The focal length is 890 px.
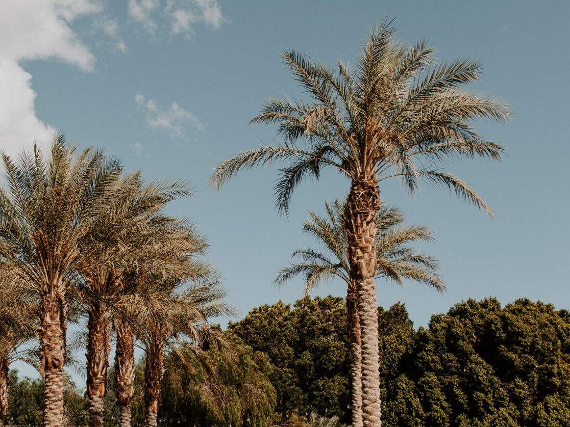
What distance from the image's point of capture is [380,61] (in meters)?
20.7

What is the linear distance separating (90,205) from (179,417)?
17.6 meters

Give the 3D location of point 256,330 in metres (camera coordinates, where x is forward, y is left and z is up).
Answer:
(50.63, 1.65, -6.65)

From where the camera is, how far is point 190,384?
33.9 metres

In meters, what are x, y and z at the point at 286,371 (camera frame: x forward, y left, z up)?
(47.67, -0.04, -8.41)

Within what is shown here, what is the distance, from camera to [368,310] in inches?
824

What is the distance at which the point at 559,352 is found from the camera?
4085 cm

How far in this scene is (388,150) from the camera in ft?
68.2

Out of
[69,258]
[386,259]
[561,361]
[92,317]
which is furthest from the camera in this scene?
[561,361]

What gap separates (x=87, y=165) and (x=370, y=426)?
29.2ft

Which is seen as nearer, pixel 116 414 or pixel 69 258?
pixel 69 258

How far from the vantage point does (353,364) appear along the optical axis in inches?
1003

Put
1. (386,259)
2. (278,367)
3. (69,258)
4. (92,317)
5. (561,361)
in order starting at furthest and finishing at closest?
(278,367) → (561,361) → (386,259) → (92,317) → (69,258)

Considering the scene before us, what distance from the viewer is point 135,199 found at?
76.5 feet

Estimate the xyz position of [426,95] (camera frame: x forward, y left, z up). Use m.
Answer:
(20.76, -3.11, 2.64)

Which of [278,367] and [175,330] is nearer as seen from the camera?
[175,330]

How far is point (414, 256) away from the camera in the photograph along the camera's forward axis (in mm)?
30926

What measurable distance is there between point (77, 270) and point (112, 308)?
5.80 feet

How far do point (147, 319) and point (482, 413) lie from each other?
2099cm

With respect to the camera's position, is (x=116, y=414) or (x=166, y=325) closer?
(x=166, y=325)

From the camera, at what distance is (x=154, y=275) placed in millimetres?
24926

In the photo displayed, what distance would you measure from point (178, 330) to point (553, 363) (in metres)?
20.8

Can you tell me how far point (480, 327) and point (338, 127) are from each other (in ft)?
75.3
